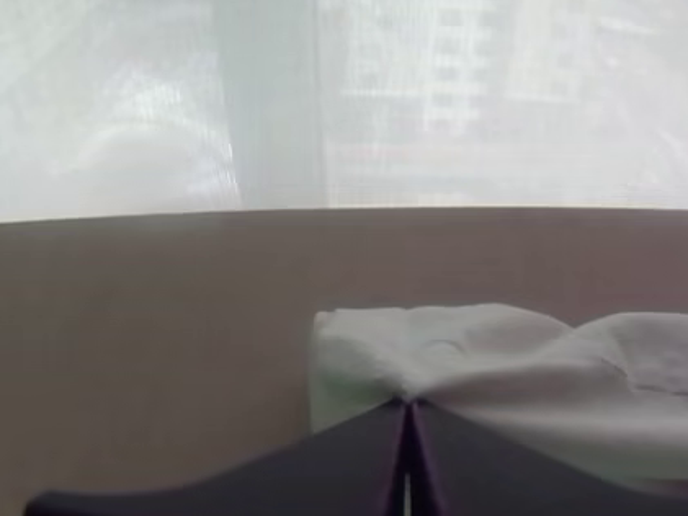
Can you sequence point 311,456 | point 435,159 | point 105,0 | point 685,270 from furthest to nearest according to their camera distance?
point 435,159, point 105,0, point 685,270, point 311,456

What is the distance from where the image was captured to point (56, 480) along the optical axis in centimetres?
17.6

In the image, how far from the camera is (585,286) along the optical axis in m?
0.233

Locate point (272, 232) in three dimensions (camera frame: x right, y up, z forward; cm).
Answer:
(-3.4, 1.2, 26.5)

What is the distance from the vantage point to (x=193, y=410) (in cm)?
19.7

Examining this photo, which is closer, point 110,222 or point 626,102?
point 110,222

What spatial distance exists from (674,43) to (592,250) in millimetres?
298

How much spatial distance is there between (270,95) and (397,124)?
0.111 metres

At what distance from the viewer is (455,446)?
7.3 cm

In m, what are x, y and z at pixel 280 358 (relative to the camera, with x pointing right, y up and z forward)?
(-0.025, -0.038, 0.213)

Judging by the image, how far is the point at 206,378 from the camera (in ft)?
0.680

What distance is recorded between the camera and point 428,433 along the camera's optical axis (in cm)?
8.0

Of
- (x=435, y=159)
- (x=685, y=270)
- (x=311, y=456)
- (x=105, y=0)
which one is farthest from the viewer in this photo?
(x=435, y=159)

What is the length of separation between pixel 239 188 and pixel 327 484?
18.24 inches

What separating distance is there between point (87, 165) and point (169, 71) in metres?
0.125

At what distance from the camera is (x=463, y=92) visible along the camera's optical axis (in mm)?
452

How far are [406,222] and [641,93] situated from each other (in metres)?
0.319

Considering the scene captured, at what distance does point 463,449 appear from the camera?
7.1 centimetres

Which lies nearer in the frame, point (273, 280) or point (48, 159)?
point (273, 280)

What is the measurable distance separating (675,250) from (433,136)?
10.50 inches

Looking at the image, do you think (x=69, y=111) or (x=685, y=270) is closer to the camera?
(x=685, y=270)

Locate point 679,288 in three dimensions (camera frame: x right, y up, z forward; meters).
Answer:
(0.155, -0.014, 0.229)

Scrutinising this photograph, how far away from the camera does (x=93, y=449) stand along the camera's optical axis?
185mm
